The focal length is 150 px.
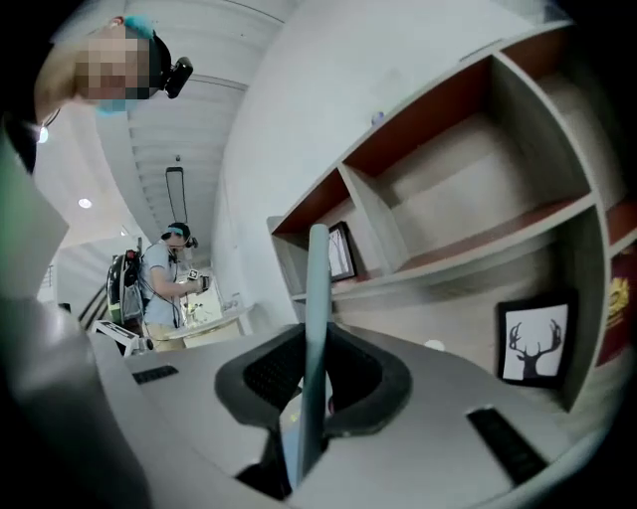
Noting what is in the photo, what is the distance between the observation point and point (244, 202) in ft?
3.348

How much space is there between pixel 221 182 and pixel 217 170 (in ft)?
1.096

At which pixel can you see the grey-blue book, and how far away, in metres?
[315,327], 0.097 metres

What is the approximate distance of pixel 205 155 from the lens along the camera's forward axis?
1473 millimetres

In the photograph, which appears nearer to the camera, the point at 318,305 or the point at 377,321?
the point at 318,305

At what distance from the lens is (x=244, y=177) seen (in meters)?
0.974

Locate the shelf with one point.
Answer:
(468, 249)

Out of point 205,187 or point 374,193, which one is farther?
point 205,187

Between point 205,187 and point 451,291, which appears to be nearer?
point 451,291

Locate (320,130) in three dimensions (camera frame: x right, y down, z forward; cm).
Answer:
(0.3, -39.6, 41.4)

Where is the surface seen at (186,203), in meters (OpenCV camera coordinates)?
(-2.347, -0.856, 2.067)

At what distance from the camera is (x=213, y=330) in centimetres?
54.7

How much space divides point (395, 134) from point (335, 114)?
0.943ft

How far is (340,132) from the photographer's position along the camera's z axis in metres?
0.364

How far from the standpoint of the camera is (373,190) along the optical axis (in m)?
0.287

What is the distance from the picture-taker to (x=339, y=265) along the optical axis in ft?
1.342

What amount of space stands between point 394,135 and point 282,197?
524 mm

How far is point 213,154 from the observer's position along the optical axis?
4.992 ft

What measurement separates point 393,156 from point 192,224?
3792mm
